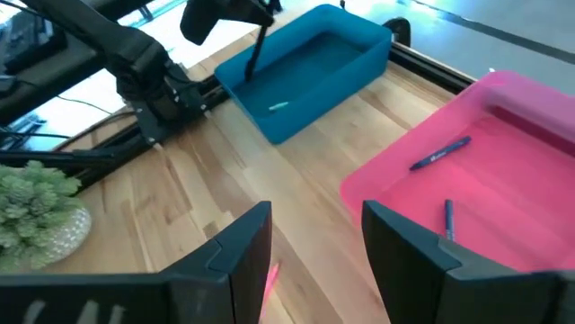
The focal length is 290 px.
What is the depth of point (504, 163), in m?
0.350
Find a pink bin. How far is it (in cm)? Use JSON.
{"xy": [506, 178], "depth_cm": 33.9}
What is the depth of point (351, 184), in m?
0.320
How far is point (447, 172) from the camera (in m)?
0.363
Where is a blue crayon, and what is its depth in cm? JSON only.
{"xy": [452, 148], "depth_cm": 37.2}
